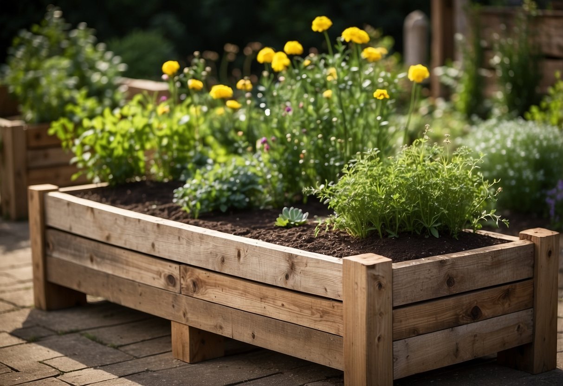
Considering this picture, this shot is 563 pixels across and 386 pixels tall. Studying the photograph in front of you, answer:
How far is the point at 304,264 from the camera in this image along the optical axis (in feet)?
16.9

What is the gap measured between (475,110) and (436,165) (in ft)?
27.5

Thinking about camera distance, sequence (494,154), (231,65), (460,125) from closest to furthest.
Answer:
(494,154)
(460,125)
(231,65)

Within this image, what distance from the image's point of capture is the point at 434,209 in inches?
218

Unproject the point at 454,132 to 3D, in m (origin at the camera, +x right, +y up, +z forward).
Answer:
(1.65, 0.57, 13.04)

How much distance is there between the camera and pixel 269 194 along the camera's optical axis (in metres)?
7.20

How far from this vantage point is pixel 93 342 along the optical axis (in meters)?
6.51

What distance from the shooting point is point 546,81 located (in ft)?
39.3

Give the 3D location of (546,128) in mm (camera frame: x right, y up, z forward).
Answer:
(1866, 455, 9587)

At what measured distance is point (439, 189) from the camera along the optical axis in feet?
18.0

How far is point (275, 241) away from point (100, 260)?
1.35 m

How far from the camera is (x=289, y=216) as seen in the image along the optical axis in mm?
6282

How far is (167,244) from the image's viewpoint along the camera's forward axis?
612cm

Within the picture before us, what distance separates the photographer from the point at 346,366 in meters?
4.93

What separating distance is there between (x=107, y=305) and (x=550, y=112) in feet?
15.0

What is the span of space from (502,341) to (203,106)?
11.6ft

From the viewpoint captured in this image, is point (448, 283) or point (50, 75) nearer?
point (448, 283)

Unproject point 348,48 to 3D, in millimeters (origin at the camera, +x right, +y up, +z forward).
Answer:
(742, 1611, 15146)

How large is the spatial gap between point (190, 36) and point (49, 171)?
13844 mm

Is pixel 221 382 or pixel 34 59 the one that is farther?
pixel 34 59

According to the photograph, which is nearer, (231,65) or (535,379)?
(535,379)

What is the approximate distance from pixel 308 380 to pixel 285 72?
8.10 feet

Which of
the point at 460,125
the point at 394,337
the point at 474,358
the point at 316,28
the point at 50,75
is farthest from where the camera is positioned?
the point at 460,125
